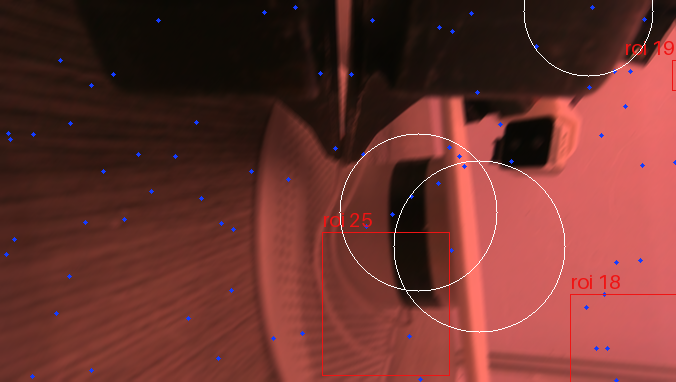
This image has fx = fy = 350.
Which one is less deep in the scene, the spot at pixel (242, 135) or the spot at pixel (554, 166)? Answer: The spot at pixel (242, 135)
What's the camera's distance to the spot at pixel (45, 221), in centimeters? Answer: About 6.0 cm
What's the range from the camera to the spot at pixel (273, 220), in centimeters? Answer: About 12.4 cm
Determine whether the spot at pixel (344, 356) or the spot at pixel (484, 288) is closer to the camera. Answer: The spot at pixel (344, 356)
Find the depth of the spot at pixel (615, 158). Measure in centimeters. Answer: About 60.9 cm
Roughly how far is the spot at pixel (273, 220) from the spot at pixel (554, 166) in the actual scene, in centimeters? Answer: About 22.7 cm
